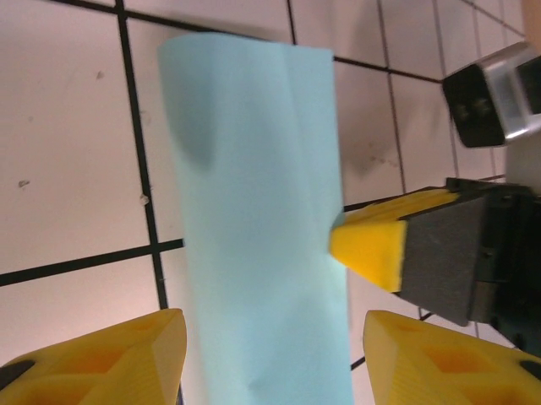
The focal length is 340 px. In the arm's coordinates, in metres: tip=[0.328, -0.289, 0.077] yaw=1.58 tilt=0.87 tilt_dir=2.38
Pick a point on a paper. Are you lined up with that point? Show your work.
Paper: pixel (250, 103)
Where the gripper would land if lowered vertically: (175, 297)
Offset right in the picture ≈ 0.020 m
Offset up in the picture ≈ 0.085 m
Picture right, in the arm's axes = (cos(yaw), sin(yaw)) = (cos(1.58), sin(1.58)) = (-0.009, 1.000)
Picture up, in the arm's axes = (-sin(yaw), cos(yaw)) = (-1.000, -0.009)
Move = offset right * picture right + offset up * picture up = 0.020 * (-0.009, 1.000) + 0.085 * (-1.000, -0.009) = (-0.085, 0.019) m
Target = tip + move = (0.328, -0.289) + (-0.085, 0.019) = (0.243, -0.270) m
Length of the move = sqrt((-0.085)^2 + 0.019^2) = 0.087 m
Lined up (within 0.02 m)? 0.087 >= 0.02, so no
